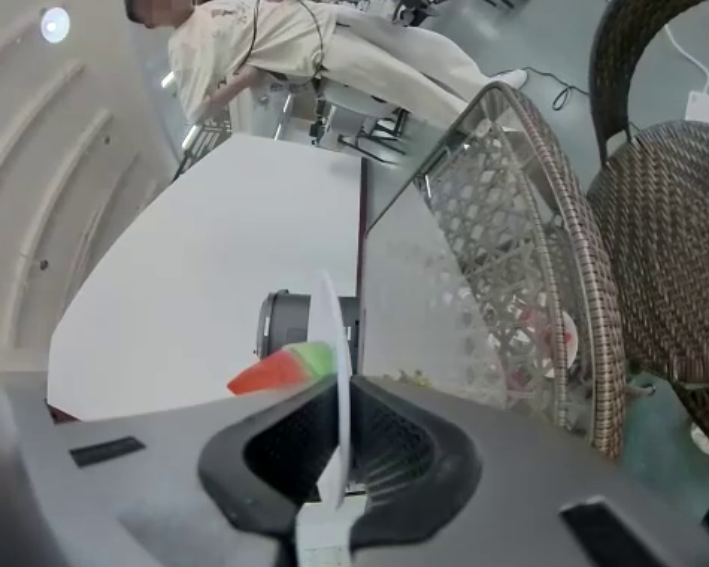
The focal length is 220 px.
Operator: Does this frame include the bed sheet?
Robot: No.
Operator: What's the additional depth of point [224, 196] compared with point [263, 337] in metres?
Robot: Approximately 0.89 m.
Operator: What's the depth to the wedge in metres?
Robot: Approximately 0.12 m.
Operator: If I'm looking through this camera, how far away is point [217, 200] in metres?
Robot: Approximately 2.25 m.
